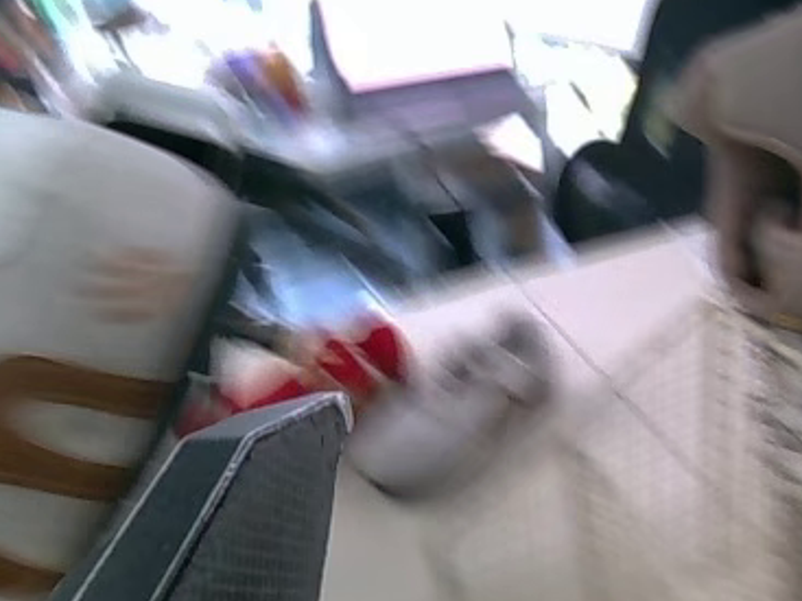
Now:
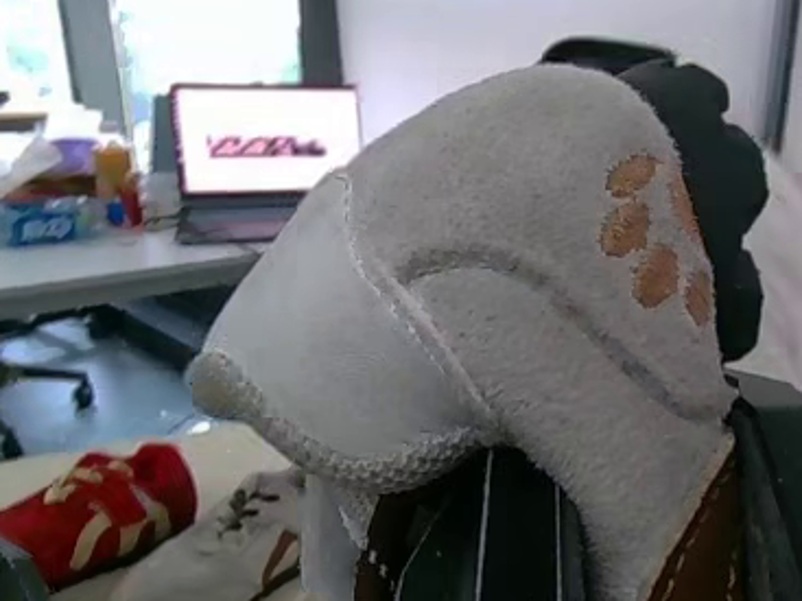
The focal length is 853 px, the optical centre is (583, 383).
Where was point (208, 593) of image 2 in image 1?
[442, 445]
